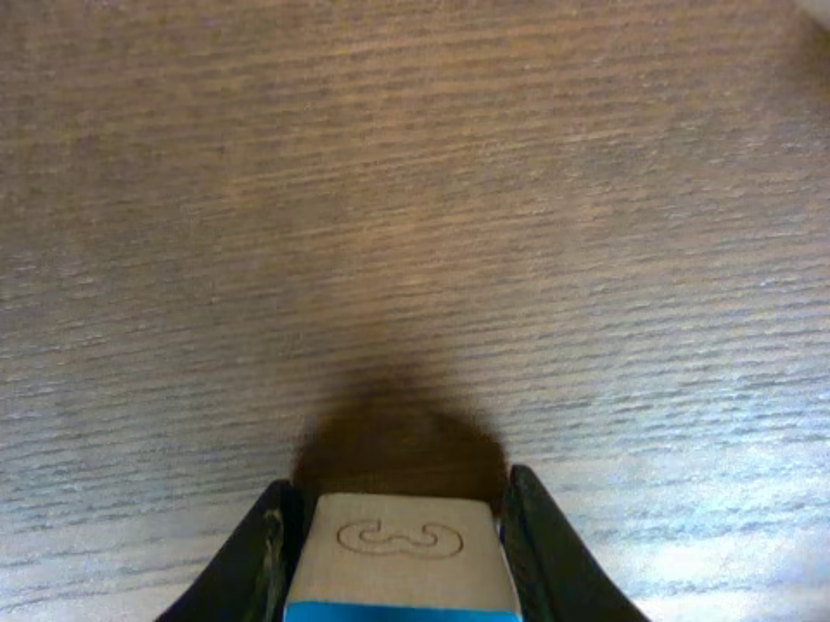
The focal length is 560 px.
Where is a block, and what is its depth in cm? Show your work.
Position in the image: (400, 560)
Opposite edges: (301, 558), (504, 558)
Apparent span = 504 - 301 = 203 px
Real span ≈ 2.9 cm
Distance = focal length * real span / apparent span = 560 * 2.9 / 203 = 8.0 cm
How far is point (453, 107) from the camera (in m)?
0.092
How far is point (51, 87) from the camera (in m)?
0.092
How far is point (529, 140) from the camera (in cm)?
9.3
